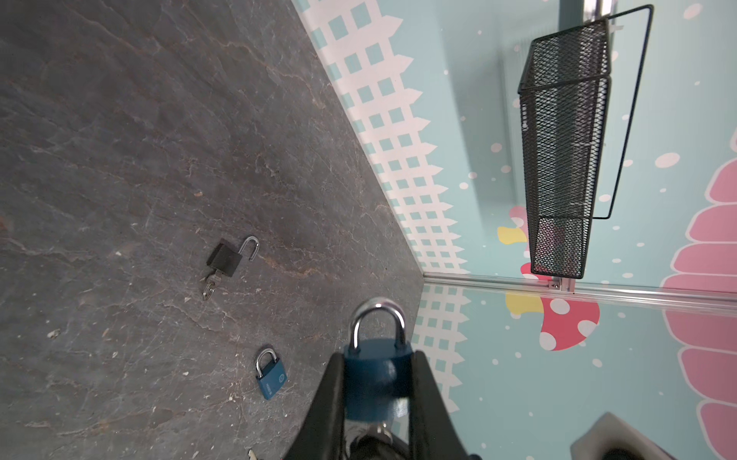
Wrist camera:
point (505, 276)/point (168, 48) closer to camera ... Point (168, 48)
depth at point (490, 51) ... 434 millimetres
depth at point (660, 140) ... 445 millimetres
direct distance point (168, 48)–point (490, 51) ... 459 millimetres
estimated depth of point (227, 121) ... 333 millimetres
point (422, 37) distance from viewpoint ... 450 millimetres
